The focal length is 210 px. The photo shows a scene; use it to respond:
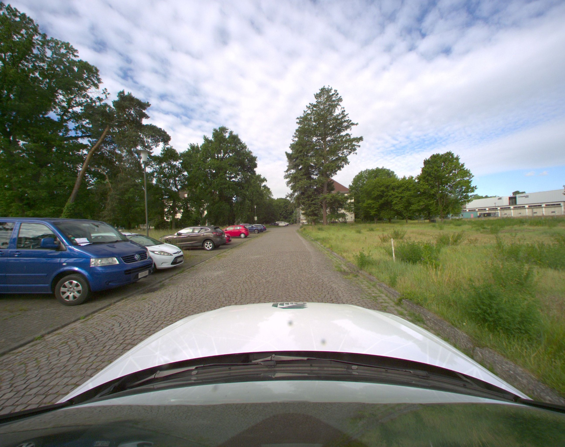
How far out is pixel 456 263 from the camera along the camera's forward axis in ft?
18.2

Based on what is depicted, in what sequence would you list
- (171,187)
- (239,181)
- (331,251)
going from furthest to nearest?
(239,181) → (171,187) → (331,251)

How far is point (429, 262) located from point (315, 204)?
40984 mm

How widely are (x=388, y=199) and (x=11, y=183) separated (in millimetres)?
60573

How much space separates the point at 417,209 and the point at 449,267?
36777 mm

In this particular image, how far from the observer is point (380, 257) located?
687 centimetres

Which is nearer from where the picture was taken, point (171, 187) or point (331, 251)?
point (331, 251)

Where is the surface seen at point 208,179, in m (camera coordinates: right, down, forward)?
(-20.74, -11.09, 56.02)

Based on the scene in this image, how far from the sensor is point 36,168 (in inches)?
1003

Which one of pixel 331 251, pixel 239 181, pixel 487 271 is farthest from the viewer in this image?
pixel 239 181

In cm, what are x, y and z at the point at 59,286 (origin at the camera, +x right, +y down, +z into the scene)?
(-498, 140, 464)

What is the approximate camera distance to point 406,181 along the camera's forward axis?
145 ft

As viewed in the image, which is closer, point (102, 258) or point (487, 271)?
point (487, 271)

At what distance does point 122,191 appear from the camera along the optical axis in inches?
1135

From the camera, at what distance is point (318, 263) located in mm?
8076

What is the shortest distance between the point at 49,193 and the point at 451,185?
59.1m

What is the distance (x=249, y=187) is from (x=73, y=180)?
31959mm

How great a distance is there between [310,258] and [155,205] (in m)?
39.5

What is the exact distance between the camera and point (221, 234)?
1411 centimetres

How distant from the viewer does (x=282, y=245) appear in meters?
14.3

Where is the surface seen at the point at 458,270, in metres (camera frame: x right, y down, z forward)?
(4.15, 1.14, 5.09)

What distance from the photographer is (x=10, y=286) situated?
4.66 meters

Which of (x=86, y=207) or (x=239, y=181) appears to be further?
(x=239, y=181)
